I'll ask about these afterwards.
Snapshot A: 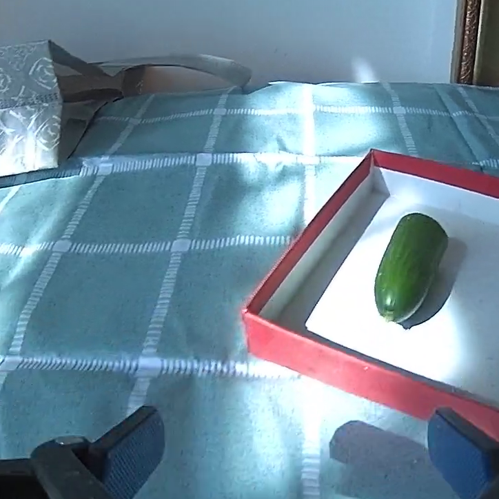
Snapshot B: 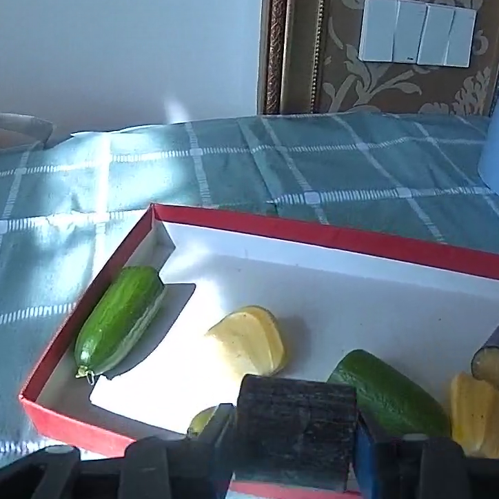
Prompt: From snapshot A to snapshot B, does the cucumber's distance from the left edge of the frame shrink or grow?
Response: shrink

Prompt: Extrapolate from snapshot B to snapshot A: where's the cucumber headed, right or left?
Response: right

